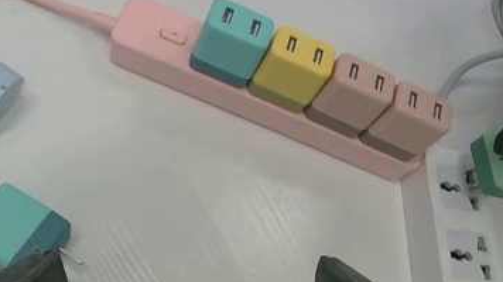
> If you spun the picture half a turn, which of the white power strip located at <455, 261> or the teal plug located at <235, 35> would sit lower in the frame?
The teal plug.
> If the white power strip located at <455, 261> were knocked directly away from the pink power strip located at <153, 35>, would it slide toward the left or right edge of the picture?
Right.
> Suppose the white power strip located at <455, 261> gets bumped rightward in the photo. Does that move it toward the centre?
No.
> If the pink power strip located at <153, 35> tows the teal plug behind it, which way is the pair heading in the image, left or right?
Left.
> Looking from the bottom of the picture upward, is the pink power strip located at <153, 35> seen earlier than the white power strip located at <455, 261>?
No.
